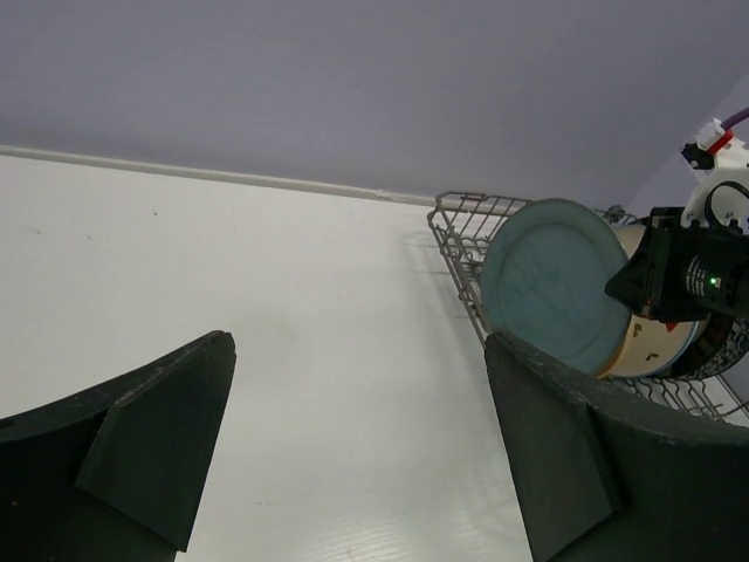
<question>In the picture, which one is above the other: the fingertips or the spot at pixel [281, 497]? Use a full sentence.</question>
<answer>The fingertips appear above the spot at pixel [281, 497] in the picture.</answer>
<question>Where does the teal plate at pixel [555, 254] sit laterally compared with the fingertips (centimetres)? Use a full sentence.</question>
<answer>Compared with the fingertips, the teal plate at pixel [555, 254] sits off to the side by 21.5 centimetres right.</answer>
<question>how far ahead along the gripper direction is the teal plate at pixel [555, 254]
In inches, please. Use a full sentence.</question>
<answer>Ignoring sideways offset, the teal plate at pixel [555, 254] is ahead of the fingertips along the approach axis by 11.2 inches.</answer>
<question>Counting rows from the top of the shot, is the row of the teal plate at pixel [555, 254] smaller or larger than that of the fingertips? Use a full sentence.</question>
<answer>The row number is smaller for the teal plate at pixel [555, 254].</answer>
